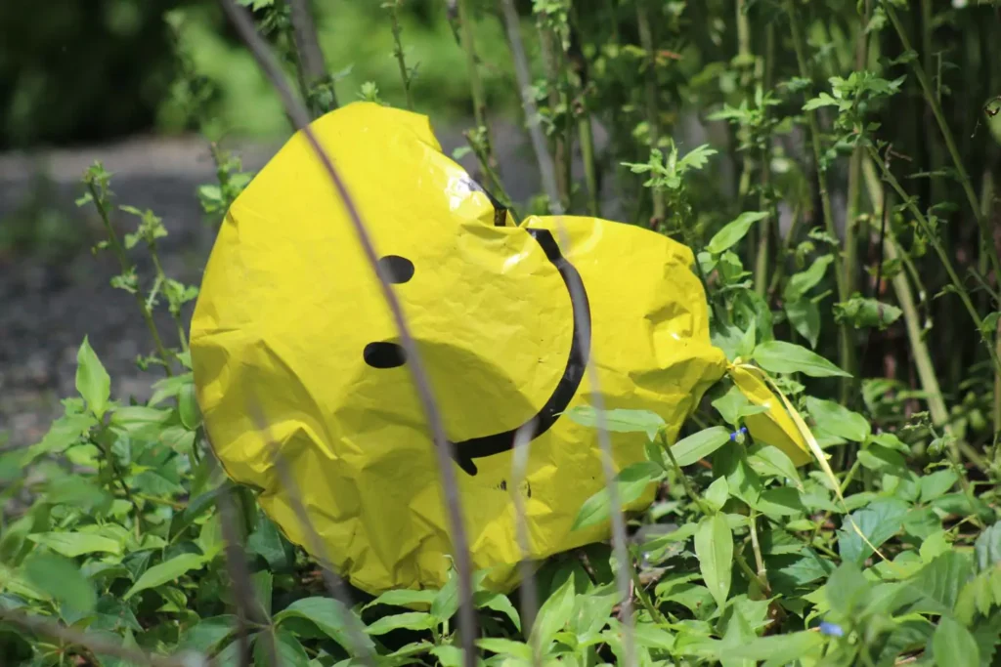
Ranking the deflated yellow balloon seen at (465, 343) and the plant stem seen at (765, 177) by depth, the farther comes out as the plant stem.
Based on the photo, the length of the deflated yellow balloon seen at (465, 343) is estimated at 47 centimetres.
